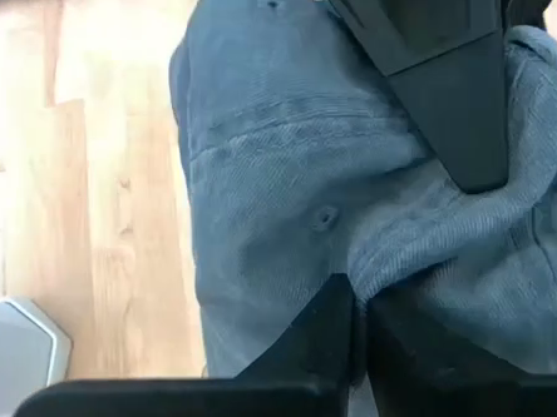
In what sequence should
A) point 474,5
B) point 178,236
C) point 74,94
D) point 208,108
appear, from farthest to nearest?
point 74,94, point 178,236, point 208,108, point 474,5

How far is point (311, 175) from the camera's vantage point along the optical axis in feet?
0.343

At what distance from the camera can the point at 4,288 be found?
440mm

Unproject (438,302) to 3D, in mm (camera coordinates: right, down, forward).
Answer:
(39, 23, 95)

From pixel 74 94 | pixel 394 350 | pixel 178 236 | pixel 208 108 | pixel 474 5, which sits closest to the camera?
pixel 394 350

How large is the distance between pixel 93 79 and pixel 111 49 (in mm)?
41

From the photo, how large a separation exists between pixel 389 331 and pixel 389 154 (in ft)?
0.162

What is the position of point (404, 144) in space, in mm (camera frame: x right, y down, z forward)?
(33, -17, 106)

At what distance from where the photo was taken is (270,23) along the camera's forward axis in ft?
0.386

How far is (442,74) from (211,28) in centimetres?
6.8

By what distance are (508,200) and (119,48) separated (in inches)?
19.36

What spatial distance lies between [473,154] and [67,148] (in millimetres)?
467

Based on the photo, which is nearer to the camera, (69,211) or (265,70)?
(265,70)

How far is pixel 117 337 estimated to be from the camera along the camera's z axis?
0.406m

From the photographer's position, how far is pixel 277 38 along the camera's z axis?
0.116 meters

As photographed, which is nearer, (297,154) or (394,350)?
(394,350)

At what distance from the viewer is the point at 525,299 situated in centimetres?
9.1

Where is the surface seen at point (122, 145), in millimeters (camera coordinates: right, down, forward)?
(-168, -68, 455)

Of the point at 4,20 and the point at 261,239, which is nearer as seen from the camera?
the point at 261,239

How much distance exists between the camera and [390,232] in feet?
0.318

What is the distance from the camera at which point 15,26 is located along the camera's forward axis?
0.515 m

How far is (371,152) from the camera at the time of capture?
0.105 metres

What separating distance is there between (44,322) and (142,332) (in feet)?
0.295
